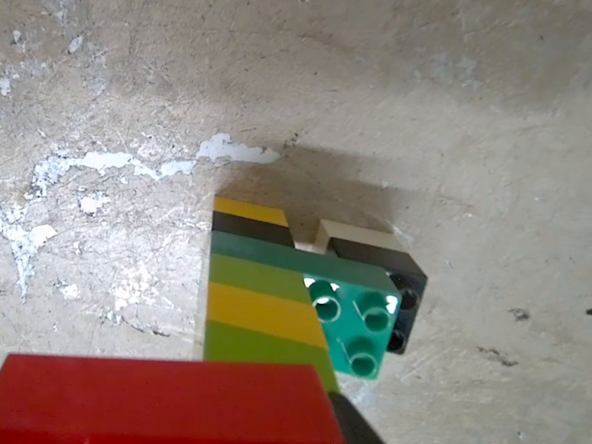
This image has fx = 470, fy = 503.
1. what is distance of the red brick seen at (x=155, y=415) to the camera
Estimated at 8.1 cm.
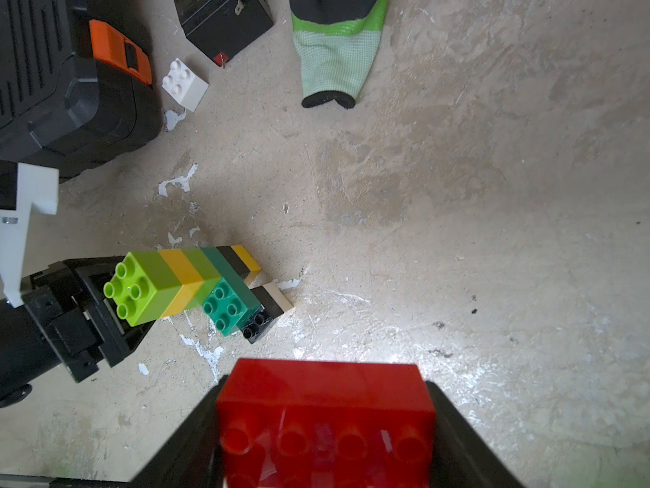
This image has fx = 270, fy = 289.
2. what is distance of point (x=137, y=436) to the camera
Estimated at 33.0 cm.
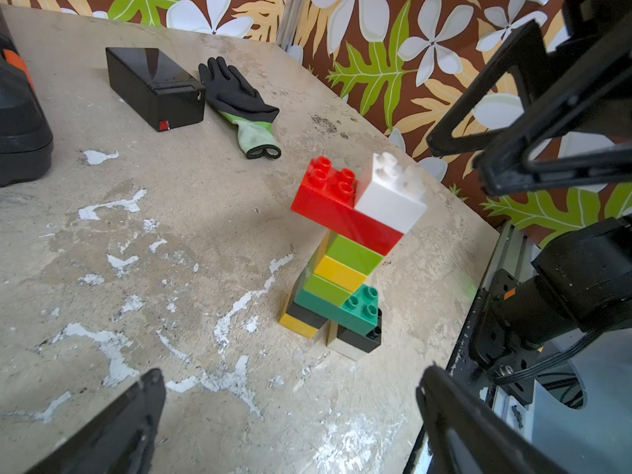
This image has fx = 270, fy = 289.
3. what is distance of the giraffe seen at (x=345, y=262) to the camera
Estimated at 17.3 cm.
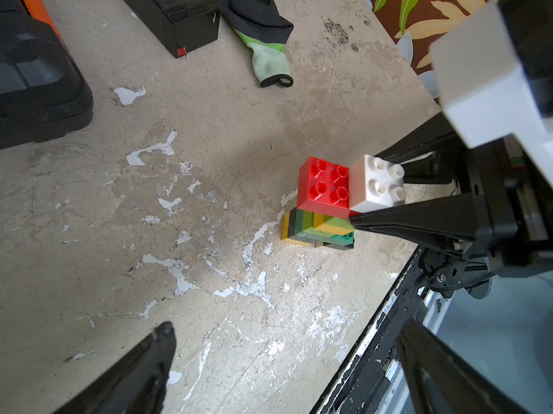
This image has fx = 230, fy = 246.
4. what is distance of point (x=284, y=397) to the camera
Estimated at 24.3 cm.
